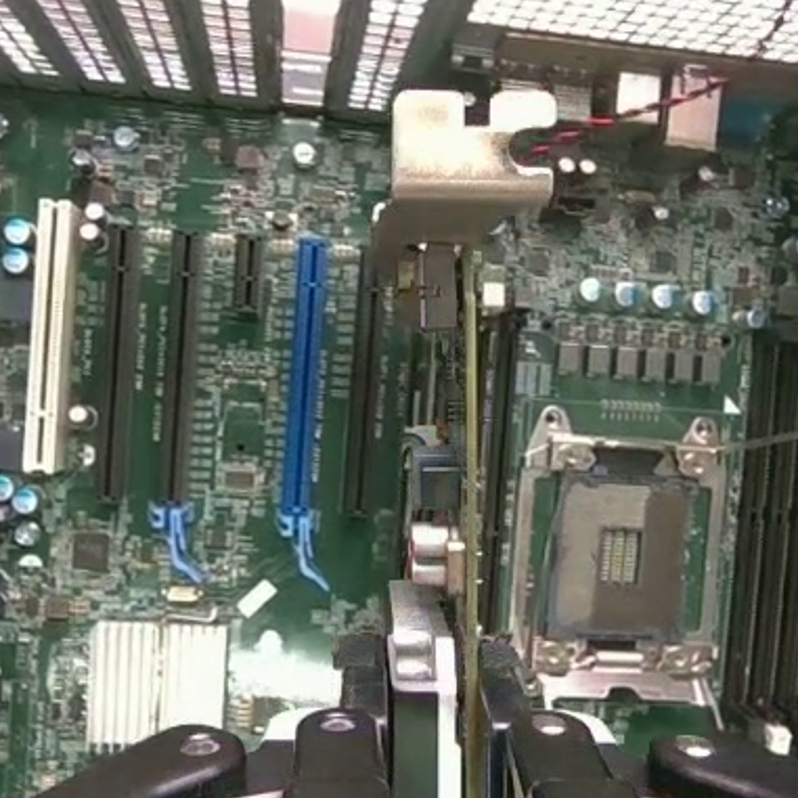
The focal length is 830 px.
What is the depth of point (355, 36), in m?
0.211
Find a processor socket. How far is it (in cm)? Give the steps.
Location: (627, 549)
Endpoints: (610, 697), (623, 433)
Apparent size = √((623 - 610)² + (697 - 433)²) = 264 px
Real size ≈ 9.1 cm
Distance from the camera = focal length · real size / apparent size = 830 · 9.1 / 264 = 28.6 cm
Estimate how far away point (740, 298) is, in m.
0.294
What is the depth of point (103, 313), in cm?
26.5
